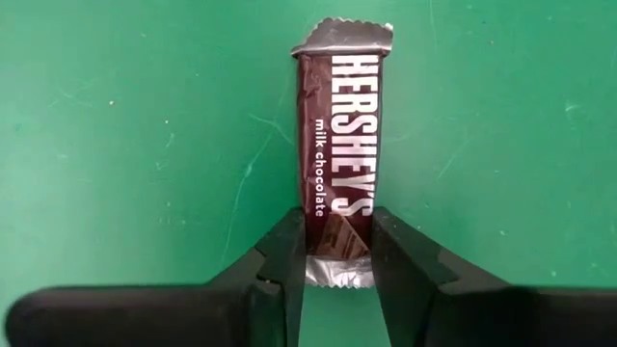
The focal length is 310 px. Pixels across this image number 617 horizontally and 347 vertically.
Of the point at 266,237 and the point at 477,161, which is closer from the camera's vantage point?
the point at 266,237

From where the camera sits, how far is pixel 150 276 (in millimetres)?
102

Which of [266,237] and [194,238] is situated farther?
[194,238]

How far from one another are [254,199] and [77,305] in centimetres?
6.6

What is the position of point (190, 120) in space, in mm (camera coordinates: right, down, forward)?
(-37, -16, 98)

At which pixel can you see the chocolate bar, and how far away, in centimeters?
(338, 153), 9.0 centimeters

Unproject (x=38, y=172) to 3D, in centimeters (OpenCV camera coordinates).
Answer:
(-8.6, 0.0, 9.9)

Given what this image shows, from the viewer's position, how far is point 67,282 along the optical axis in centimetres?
10.3

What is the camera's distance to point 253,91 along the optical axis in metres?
0.097

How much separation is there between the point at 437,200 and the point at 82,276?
118 mm

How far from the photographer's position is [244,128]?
9.8cm

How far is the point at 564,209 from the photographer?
101 mm

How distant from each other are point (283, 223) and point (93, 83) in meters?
0.073

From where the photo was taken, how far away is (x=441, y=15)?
0.096m

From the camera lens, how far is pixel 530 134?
0.325 ft

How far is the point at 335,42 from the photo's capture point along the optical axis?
8.8cm

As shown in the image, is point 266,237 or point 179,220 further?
point 179,220
